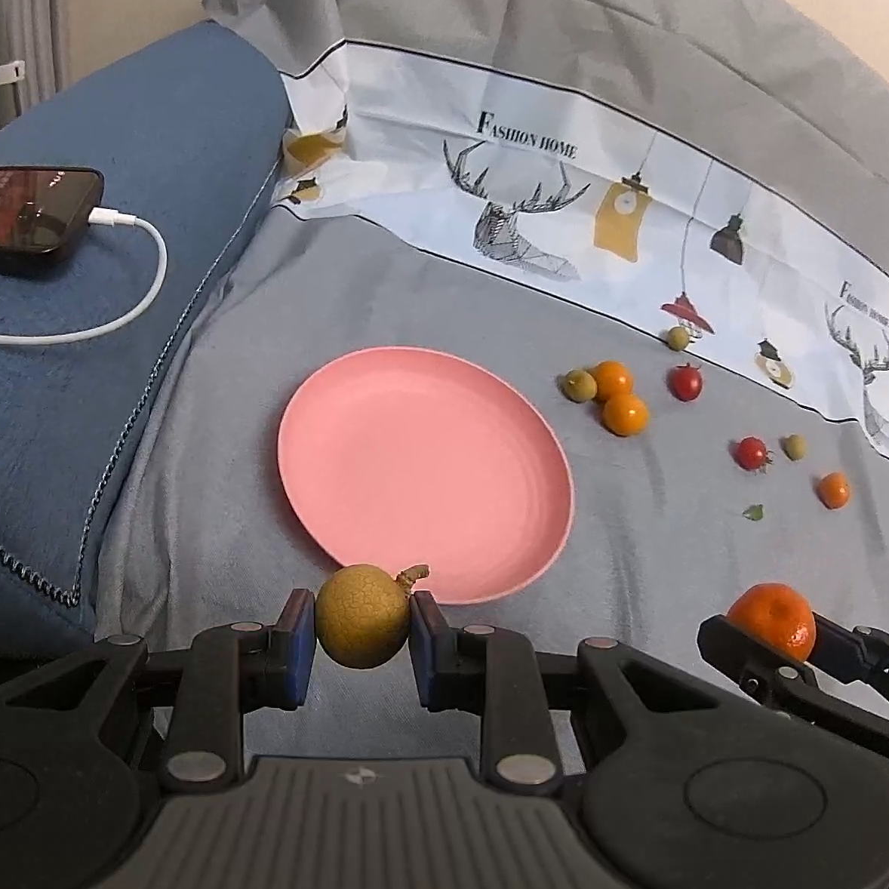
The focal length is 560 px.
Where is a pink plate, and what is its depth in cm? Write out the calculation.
Location: (425, 484)
Endpoints: (282, 417), (571, 526)
Apparent span = sqrt((571 - 282)^2 + (526 - 417)^2) = 309 px
Actual span: about 20.2 cm
Distance = focal length * actual span / apparent span = 560 * 20.2 / 309 = 36.6 cm
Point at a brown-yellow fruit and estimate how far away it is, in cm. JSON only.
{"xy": [363, 625], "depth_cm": 13.1}
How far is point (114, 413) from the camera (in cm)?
28.9
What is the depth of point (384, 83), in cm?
53.5
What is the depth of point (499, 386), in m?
0.412
